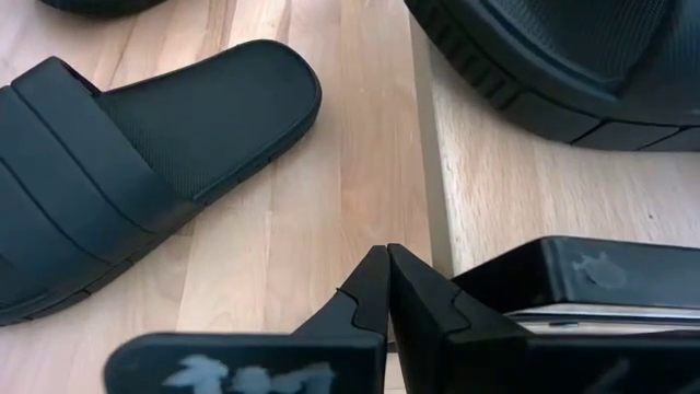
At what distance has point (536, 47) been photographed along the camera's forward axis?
0.098 metres

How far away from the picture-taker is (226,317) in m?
0.203

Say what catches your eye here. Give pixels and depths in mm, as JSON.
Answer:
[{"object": "table slide", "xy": [120, 164], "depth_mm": 164}]

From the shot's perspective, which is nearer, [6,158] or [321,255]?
[6,158]

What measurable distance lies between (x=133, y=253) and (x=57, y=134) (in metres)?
0.067

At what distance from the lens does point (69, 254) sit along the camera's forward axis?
16.0cm

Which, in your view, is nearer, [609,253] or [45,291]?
[609,253]

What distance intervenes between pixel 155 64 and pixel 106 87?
3.7 cm

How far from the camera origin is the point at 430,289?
7.3 cm

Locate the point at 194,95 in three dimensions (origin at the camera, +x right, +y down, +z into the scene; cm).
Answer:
(-10.2, -6.6, 22.7)

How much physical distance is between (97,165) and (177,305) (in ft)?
0.286

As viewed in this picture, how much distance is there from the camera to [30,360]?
0.176m

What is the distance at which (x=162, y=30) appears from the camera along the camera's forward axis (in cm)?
27.2

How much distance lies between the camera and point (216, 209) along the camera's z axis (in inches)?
8.89

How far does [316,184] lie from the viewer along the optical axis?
0.249 m

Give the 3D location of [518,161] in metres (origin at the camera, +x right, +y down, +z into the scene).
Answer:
(0.055, -0.012, 0.116)

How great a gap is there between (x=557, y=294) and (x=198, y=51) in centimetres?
29.2
